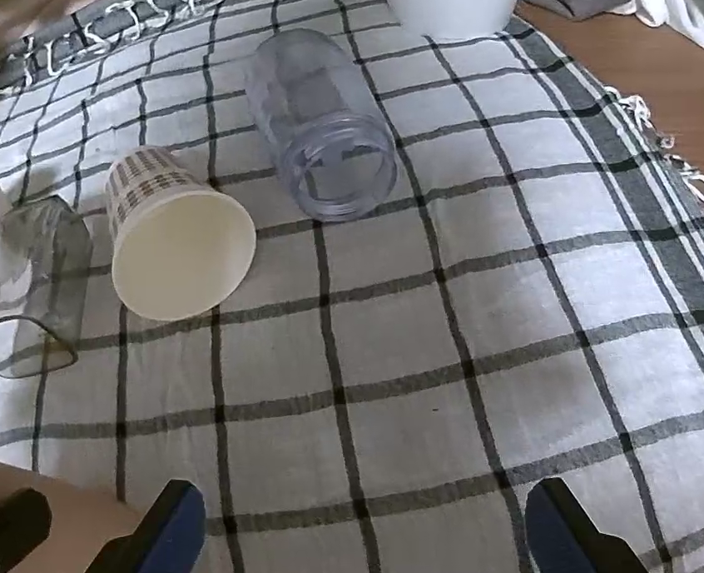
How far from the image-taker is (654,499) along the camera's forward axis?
17.9 cm

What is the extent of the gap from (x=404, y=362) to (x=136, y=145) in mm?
269

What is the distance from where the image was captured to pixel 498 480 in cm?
19.6

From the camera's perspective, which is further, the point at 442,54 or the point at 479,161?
the point at 442,54

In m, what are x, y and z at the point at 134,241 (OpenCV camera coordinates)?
(-0.098, -0.022, 0.217)

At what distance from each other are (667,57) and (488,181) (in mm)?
265

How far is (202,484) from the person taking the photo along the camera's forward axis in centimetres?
21.2

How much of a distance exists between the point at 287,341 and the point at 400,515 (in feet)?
0.325

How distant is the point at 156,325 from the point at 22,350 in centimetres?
10.0

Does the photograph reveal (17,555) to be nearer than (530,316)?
Yes

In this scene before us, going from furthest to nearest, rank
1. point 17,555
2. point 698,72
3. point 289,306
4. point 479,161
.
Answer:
1. point 698,72
2. point 479,161
3. point 289,306
4. point 17,555

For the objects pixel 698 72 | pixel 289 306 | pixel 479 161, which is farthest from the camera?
pixel 698 72

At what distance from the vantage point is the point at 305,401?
0.748 feet

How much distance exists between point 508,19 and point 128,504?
44.4 cm

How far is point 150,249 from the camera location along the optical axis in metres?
0.225

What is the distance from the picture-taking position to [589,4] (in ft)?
1.268

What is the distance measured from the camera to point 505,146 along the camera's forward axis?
302 millimetres

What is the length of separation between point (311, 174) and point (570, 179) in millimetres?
151

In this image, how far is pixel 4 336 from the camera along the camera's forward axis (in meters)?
0.278

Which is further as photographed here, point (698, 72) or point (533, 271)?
point (698, 72)

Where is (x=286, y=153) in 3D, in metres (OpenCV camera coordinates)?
(-0.033, -0.067, 0.252)

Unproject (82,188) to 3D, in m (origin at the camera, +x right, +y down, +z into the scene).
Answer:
(-0.200, -0.078, 0.343)

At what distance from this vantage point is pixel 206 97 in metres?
0.377
